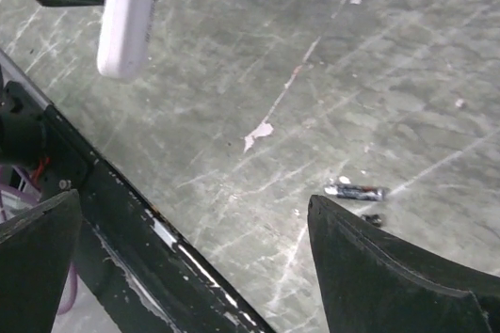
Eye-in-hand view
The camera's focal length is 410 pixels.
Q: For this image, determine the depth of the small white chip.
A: 35.6cm
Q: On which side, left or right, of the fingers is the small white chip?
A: Right
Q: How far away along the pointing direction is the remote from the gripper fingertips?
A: 10.6cm
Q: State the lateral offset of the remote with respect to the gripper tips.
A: 3.6cm to the left
